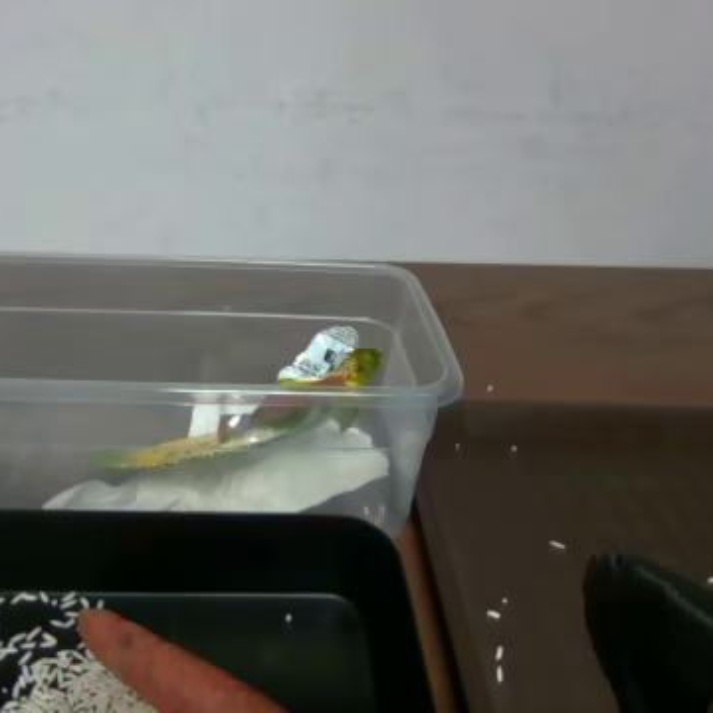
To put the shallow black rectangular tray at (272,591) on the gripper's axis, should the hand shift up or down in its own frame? Shift down.
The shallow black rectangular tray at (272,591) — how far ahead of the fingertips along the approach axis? 5.5 inches or so.
